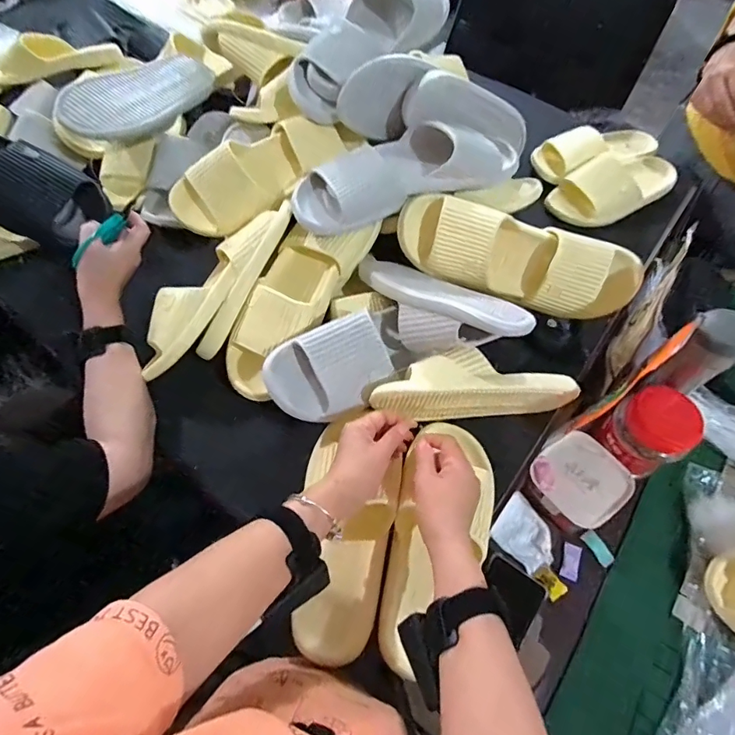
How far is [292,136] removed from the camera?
0.64 meters

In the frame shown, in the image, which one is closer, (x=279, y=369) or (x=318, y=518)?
(x=318, y=518)

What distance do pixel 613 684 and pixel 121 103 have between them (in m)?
1.07

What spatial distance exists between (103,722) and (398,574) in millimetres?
307

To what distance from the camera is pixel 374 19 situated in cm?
65.3

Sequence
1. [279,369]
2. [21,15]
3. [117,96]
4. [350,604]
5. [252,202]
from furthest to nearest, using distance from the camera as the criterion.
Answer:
[21,15]
[117,96]
[252,202]
[279,369]
[350,604]

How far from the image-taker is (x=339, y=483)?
0.43 meters

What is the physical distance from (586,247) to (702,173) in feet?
1.41

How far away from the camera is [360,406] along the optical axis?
0.54m

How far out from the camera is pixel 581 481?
0.60 m

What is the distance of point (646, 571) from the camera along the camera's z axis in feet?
2.00

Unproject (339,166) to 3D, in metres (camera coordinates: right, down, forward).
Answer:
(-0.037, -0.263, 0.596)

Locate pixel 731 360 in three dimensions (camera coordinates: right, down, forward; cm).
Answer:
(44.3, -0.8, 55.6)

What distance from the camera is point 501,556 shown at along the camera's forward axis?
61.2 cm

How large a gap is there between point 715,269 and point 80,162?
46.13 inches

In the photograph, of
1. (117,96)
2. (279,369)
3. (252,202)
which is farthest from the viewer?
(117,96)

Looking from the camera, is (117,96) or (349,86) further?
(117,96)

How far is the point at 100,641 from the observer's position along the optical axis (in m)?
0.26

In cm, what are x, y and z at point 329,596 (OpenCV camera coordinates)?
(-3.9, 23.3, 46.6)

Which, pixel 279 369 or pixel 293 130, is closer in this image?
pixel 279 369

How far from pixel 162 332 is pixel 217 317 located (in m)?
0.07

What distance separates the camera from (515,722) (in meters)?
0.29

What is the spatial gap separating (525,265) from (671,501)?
0.39m
